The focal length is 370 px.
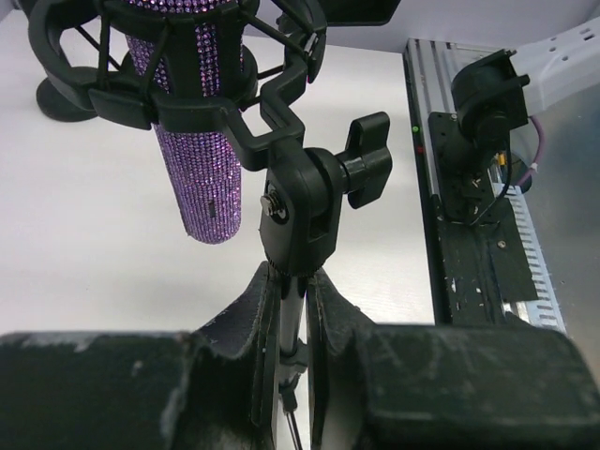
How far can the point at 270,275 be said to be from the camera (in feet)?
0.410

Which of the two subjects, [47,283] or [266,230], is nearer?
[266,230]

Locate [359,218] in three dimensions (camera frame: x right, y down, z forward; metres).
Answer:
(0.073, -0.010, 0.460)

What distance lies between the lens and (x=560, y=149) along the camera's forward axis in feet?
1.817

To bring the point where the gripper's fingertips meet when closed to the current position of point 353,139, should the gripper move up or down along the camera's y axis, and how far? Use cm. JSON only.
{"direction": "up", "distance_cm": 4.1}

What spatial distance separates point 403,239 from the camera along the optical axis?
17.66 inches

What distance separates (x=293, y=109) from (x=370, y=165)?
49.0 cm

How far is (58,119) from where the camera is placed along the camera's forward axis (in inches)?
20.04

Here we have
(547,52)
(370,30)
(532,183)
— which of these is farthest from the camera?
(370,30)

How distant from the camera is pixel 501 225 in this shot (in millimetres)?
465

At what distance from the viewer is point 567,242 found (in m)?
0.462

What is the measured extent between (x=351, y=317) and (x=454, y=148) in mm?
452

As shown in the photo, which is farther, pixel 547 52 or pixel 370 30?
pixel 370 30

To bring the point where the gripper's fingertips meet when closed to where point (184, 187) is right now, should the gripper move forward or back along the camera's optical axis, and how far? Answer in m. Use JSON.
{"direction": "forward", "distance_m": 0.038}

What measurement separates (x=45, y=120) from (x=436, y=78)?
2.004ft

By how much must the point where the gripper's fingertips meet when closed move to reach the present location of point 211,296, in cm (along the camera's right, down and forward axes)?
(-9.2, 5.6, 24.2)

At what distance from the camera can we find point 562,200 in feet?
1.636

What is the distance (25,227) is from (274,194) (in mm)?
450

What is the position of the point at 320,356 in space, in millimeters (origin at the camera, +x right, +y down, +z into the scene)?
(4, 26, 75)

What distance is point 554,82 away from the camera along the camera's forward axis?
1.218 ft

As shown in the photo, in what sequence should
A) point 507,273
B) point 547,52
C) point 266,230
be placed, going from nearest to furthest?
point 266,230 < point 547,52 < point 507,273

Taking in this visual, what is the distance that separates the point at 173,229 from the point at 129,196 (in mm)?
77

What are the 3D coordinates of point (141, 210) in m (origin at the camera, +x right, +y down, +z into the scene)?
(-0.193, -0.020, 0.443)

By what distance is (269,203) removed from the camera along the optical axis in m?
0.094

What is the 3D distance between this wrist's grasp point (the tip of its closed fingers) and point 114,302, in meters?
0.305

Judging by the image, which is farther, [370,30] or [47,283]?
[370,30]

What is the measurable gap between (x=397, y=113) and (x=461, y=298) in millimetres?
304
